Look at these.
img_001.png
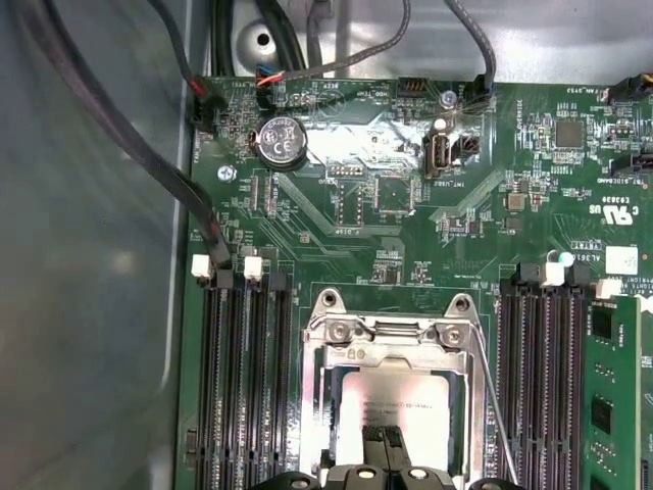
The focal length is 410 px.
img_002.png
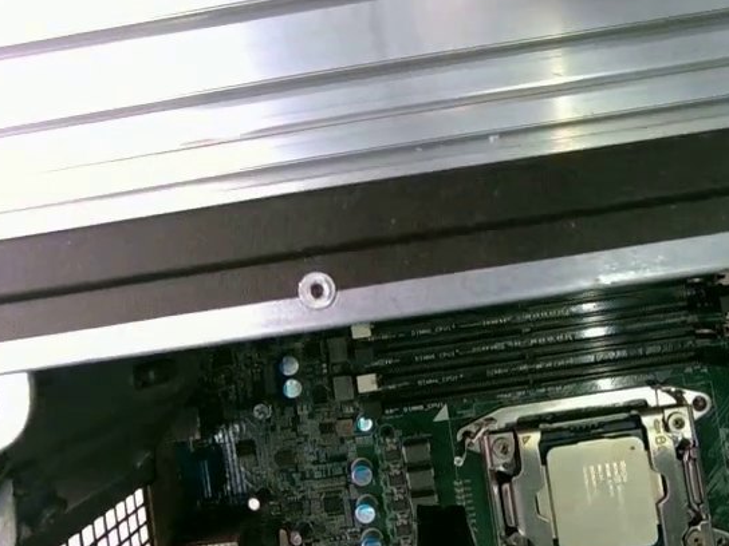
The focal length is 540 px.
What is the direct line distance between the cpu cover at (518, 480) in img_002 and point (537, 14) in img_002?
approx. 20.9cm

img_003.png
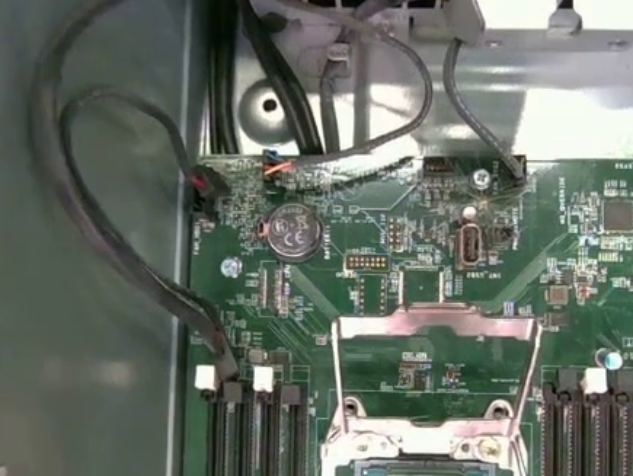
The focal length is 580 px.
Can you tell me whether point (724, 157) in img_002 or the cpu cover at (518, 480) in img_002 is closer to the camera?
point (724, 157) in img_002

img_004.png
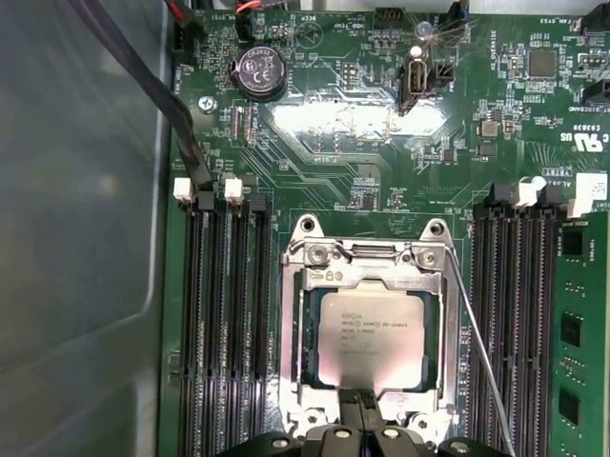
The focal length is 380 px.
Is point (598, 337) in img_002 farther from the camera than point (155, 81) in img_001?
yes

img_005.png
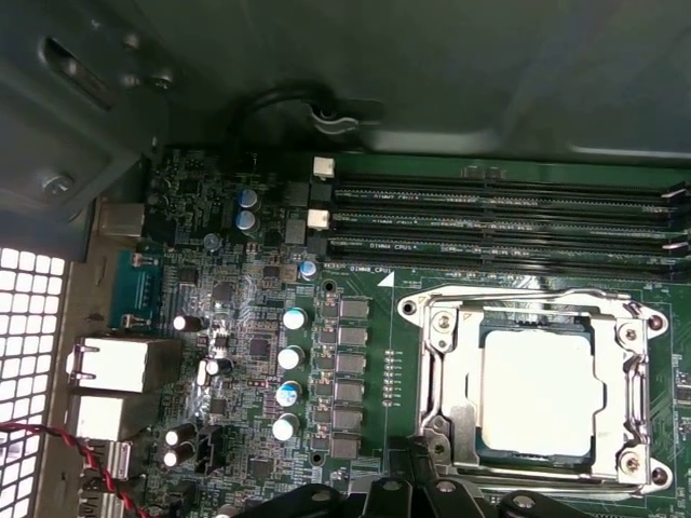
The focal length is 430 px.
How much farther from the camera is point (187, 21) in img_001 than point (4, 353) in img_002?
9.9cm

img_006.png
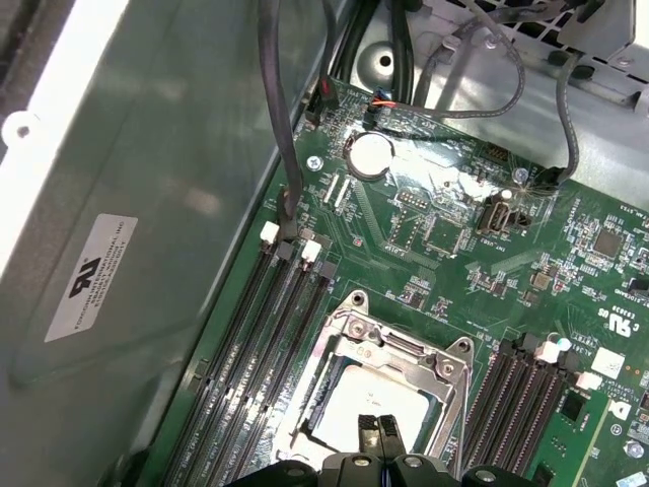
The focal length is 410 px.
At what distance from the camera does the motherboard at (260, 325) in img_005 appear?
approx. 17.3cm

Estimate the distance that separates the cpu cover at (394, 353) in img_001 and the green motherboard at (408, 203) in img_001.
approx. 6.3cm

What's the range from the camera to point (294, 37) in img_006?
approx. 15.3cm

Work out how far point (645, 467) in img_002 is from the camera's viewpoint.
approx. 20.2cm

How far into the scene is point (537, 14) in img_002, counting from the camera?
approx. 25.0cm

